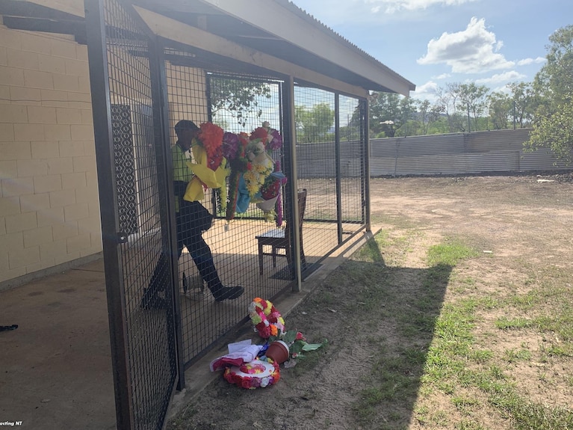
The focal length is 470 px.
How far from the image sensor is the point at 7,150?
5.15 meters

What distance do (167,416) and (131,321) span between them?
91 centimetres

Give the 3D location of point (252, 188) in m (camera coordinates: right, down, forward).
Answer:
(-0.27, -0.21, 3.73)

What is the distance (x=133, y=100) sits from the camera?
2.38 metres

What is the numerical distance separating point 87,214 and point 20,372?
134 inches

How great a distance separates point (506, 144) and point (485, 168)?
1.26 meters

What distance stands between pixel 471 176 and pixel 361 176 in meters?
11.9

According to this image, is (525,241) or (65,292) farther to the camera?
(525,241)

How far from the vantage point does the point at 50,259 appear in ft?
19.0

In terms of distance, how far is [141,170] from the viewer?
2.46 meters

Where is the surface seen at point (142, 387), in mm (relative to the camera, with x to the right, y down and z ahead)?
(-794, 950, 2581)

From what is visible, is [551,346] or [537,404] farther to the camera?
[551,346]

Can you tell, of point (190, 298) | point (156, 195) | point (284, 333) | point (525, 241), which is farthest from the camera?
point (525, 241)

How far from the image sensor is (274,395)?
3053 millimetres

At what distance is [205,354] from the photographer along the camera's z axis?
3.43 meters

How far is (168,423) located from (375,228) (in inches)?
258

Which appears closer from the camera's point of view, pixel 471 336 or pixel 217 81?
pixel 471 336

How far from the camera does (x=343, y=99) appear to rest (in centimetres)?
679

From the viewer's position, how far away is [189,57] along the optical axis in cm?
326

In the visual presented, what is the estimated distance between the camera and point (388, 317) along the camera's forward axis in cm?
441

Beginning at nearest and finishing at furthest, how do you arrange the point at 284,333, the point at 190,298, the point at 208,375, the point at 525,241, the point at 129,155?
1. the point at 129,155
2. the point at 208,375
3. the point at 284,333
4. the point at 190,298
5. the point at 525,241

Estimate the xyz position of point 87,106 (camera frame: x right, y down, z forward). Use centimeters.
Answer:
(-265, -145, 626)

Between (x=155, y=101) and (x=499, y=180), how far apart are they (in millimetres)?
16101
